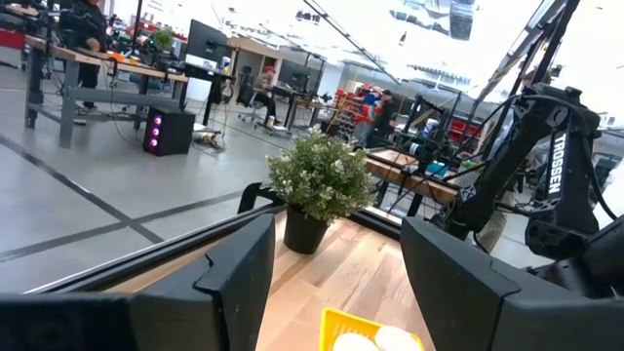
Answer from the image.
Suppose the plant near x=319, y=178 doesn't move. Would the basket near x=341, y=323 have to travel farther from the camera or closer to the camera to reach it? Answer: farther
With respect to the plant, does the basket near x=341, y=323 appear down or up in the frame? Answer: down
